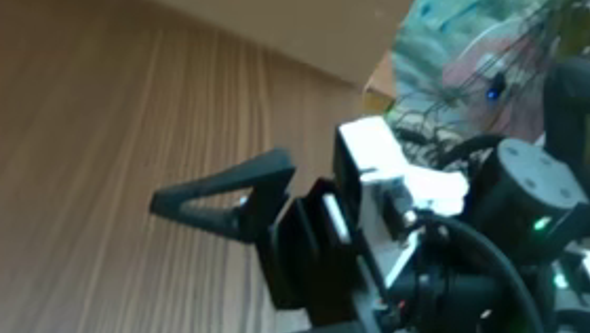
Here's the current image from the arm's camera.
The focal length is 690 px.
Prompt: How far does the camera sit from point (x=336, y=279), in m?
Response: 0.351m

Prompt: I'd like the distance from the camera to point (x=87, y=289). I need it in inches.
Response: 21.2in

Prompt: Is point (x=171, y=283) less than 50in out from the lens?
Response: yep

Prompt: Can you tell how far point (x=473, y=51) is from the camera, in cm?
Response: 221.8cm

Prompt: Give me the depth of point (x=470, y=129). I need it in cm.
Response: 242.3cm

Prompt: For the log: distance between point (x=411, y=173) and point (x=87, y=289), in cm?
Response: 31.5cm

